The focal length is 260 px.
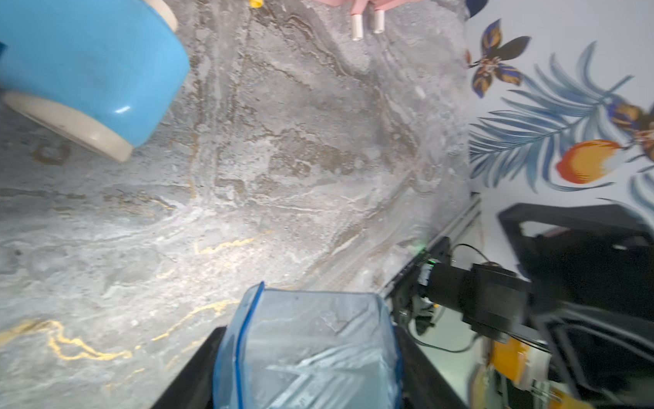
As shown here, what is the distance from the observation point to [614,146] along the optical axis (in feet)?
1.593

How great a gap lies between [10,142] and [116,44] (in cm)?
8.0

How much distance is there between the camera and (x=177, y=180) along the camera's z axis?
0.175 m

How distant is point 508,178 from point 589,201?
0.132m

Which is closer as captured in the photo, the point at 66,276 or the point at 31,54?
the point at 31,54

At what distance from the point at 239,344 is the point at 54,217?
0.139m

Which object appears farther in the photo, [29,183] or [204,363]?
[29,183]

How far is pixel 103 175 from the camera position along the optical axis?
0.479 feet

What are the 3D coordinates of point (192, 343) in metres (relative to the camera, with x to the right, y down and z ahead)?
(-0.104, 0.100, 0.195)

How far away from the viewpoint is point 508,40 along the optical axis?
1.746ft

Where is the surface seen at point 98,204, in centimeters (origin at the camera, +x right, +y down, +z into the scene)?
(-13.7, 0.0, 14.6)

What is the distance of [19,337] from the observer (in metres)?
0.129

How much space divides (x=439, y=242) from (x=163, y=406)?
1.654 feet

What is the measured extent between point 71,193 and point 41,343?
7.9 cm

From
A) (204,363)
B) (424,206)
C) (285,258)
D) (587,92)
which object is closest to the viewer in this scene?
(204,363)

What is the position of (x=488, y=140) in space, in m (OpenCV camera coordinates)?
(0.362, -0.136, 0.608)

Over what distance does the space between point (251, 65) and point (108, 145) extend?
5.10 inches

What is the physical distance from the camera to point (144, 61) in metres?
0.111

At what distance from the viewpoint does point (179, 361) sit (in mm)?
190

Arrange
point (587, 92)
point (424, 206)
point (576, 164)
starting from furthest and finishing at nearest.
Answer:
point (576, 164) → point (587, 92) → point (424, 206)

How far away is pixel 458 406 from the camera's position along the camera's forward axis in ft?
0.211

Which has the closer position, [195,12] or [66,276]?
[66,276]

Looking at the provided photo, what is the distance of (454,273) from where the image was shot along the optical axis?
42.7 cm
